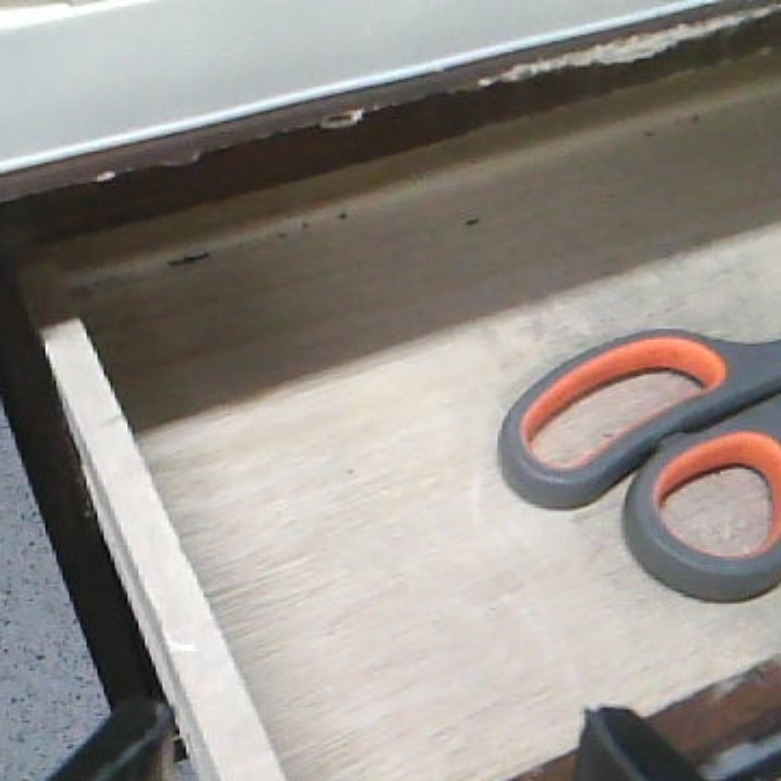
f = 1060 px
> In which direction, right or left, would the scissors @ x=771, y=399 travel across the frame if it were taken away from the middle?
Right.
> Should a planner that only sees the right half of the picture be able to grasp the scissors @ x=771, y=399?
Yes.
